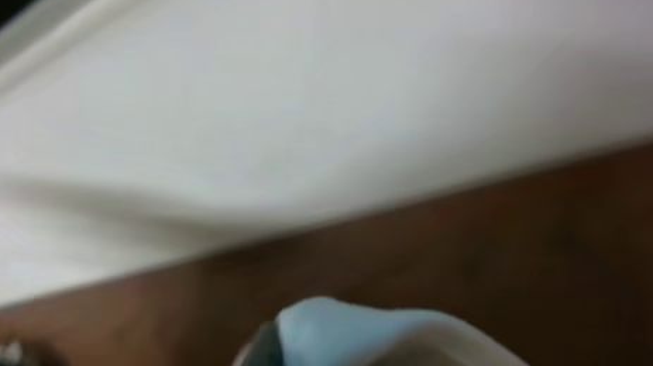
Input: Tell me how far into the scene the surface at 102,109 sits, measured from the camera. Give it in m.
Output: 0.409 m
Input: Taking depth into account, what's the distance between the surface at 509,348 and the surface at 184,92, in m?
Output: 0.371 m
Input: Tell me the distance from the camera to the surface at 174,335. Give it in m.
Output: 0.630 m
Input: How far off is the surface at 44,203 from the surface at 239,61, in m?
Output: 0.359 m
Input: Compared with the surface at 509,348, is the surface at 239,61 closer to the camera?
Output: Yes
